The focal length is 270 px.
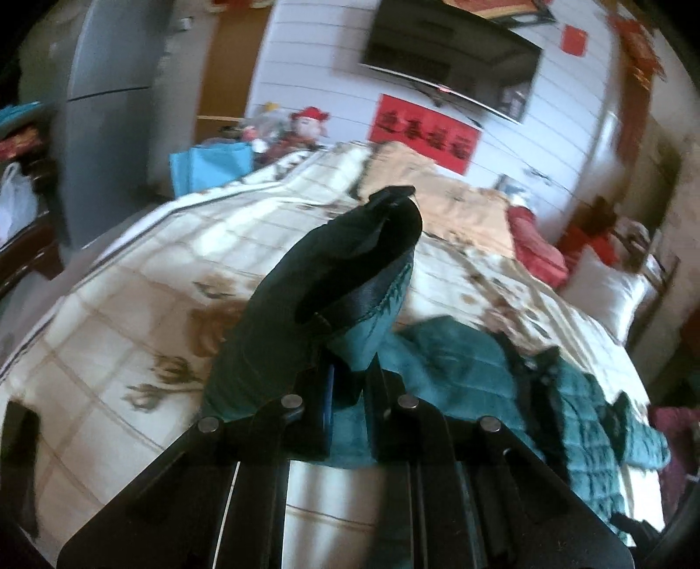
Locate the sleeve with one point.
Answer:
(333, 280)

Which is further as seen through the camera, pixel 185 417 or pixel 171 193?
pixel 171 193

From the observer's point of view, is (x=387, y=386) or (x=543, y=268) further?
(x=543, y=268)

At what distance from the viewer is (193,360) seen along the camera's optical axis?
26.4cm

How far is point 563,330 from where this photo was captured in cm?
51.4

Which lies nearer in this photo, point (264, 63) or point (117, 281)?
point (117, 281)

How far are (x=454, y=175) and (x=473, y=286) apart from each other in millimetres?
801

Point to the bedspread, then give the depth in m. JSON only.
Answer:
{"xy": [145, 280], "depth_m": 0.326}

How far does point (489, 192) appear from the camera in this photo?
1.11 m

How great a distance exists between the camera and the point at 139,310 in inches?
11.24

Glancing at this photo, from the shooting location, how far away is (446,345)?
0.34 m

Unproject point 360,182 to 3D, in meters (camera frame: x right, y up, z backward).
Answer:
(0.054, 0.383, -0.942)

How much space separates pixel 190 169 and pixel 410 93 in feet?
3.17

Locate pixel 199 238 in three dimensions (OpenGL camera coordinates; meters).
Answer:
(-0.256, 0.084, -0.417)

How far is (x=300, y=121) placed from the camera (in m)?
1.03

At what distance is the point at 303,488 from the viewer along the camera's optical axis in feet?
0.62

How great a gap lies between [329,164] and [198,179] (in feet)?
1.53

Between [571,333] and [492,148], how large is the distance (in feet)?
3.00

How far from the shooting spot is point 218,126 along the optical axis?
1.14 m
